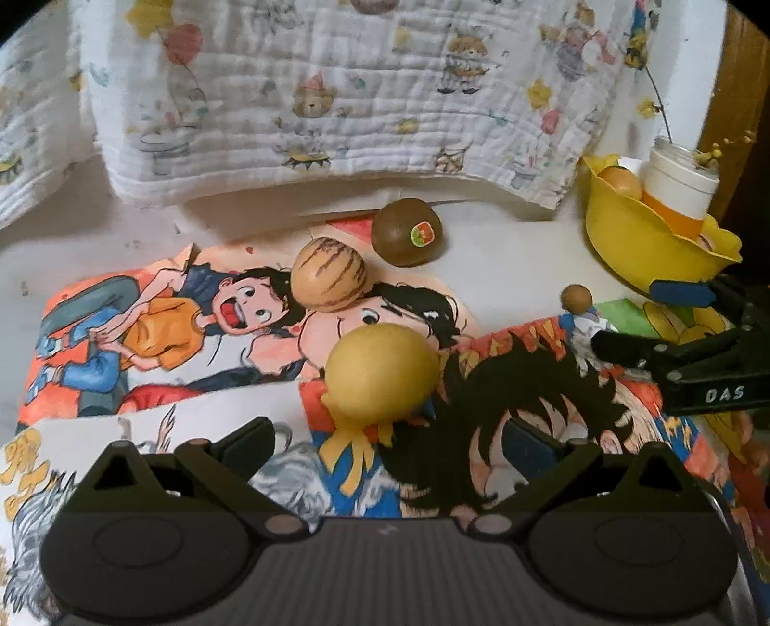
Query: which way does the yellow round fruit near (383, 373) move in the image to get to the sticker, up or down?
Result: Up.
Query: Is the striped tan fruit near (330, 275) under 3 inches wide?
Result: Yep.
Query: Is the yellow bowl near (631, 241) on the right-hand or left-hand side of the sticker in this picture?
Result: Right.
Query: Does the yellow round fruit near (383, 373) appear to the left or to the right of the small brown round fruit near (578, 299) in the frame?
Result: Left.
